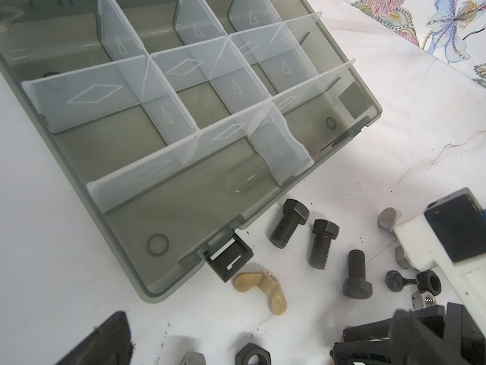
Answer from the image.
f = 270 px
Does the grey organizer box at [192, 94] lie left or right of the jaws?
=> left
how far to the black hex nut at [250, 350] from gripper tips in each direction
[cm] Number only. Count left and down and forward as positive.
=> (0.6, 10.2, 5.6)
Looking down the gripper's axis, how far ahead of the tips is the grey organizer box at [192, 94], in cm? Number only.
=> 20.0
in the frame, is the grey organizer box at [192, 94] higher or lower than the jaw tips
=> higher
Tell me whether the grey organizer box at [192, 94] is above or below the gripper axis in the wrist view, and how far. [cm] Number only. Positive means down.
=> -3.8
